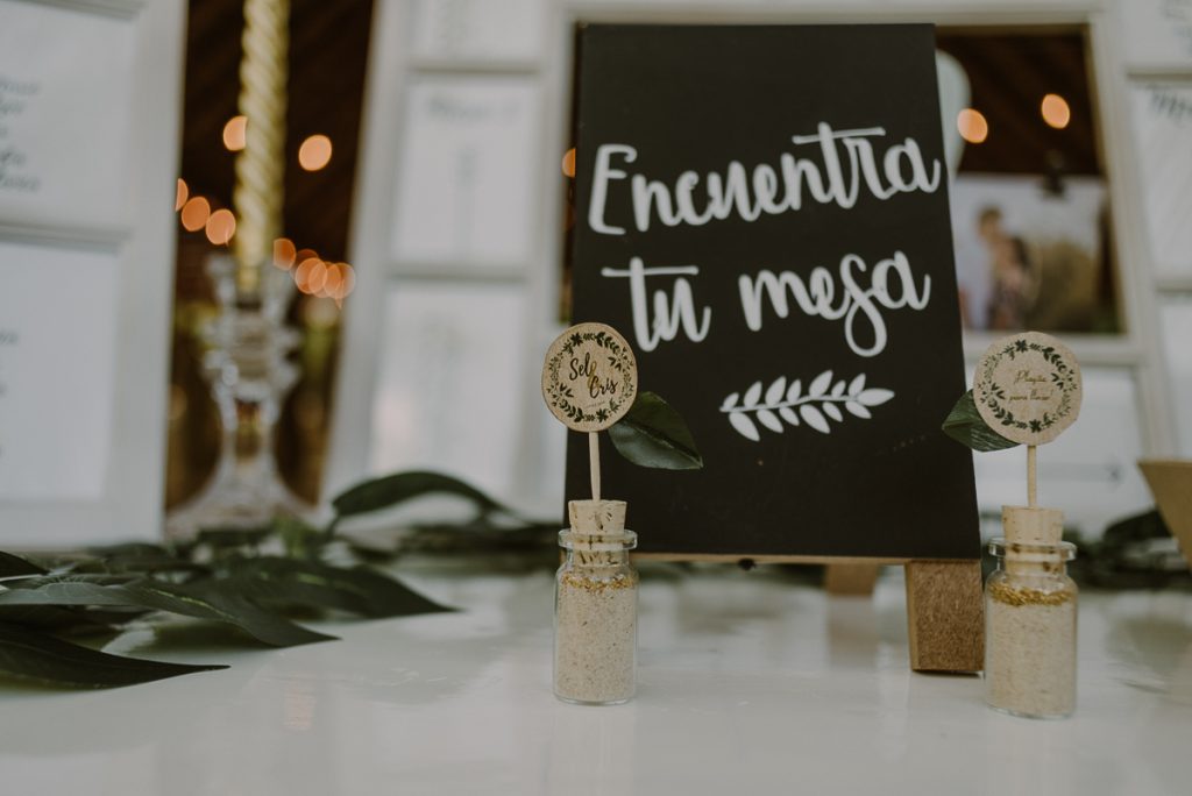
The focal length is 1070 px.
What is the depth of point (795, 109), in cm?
34.9
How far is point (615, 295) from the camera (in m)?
0.34
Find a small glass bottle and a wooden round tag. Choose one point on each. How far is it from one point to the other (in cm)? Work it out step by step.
Small glass bottle: pixel (595, 605), depth ≈ 28.2 cm
Wooden round tag: pixel (1028, 388), depth ≈ 29.4 cm
Gap in the image plane ≈ 13.1 cm
Depth gap = 29.4 − 28.2 = 1.2 cm
Distance = √(gap in the image plane² + depth gap²) = √(13.1² + 1.2²) = 13.2 cm
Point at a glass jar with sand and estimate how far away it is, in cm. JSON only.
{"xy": [1033, 618], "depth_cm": 27.8}
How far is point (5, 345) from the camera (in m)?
0.44
